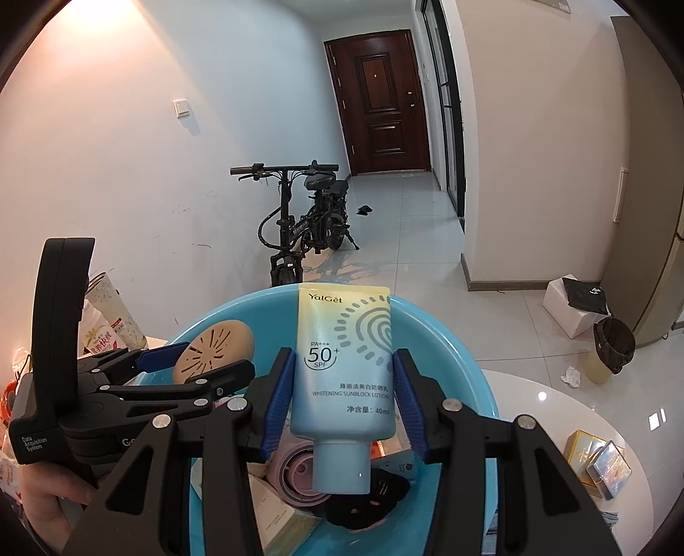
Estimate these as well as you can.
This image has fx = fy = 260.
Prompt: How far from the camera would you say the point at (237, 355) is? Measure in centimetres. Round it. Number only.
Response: 17

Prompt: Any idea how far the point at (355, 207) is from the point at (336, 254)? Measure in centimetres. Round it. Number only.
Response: 93

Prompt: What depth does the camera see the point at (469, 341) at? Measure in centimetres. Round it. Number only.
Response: 113

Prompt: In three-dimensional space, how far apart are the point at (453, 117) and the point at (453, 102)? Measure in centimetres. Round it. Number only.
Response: 13

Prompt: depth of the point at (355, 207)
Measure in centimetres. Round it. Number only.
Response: 270

